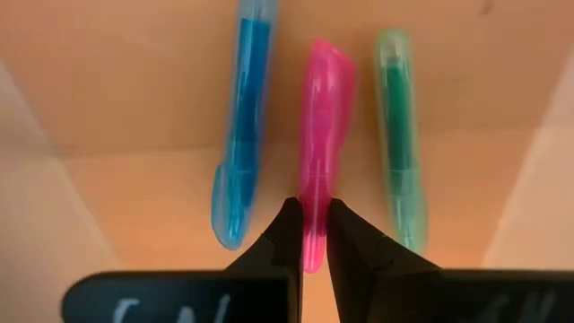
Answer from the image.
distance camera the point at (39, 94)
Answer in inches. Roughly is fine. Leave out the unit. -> 4
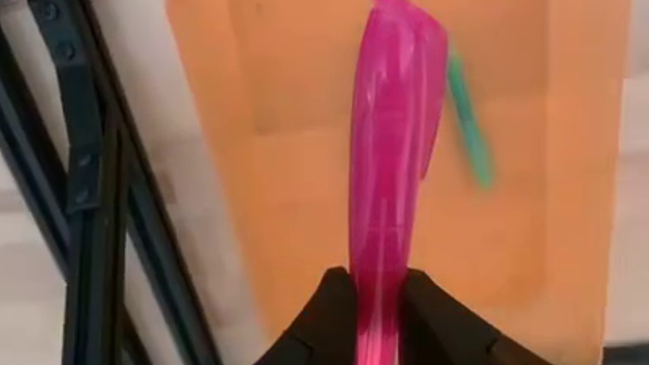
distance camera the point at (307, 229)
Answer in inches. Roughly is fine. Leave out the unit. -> 13
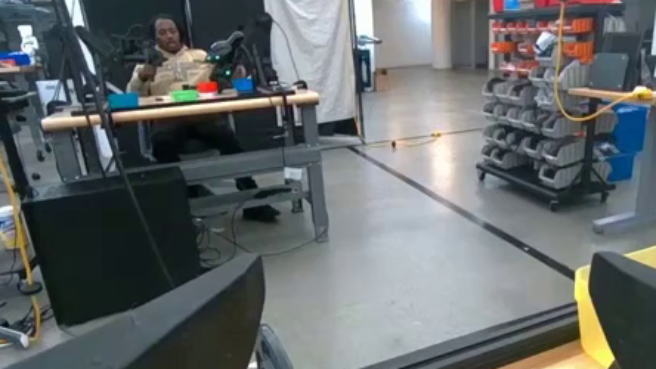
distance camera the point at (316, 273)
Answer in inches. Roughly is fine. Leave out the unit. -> 95
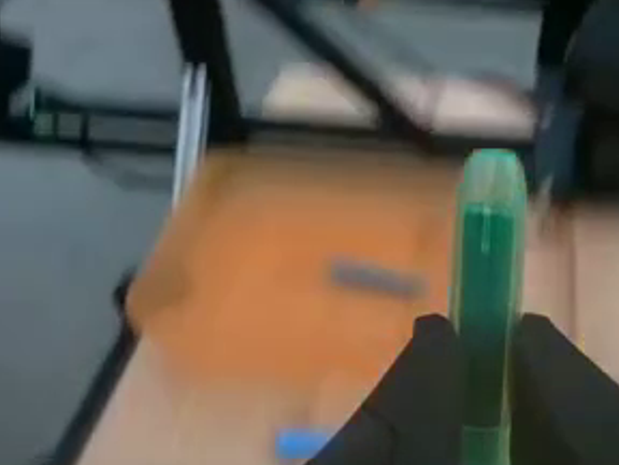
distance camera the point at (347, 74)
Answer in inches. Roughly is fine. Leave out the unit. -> 24
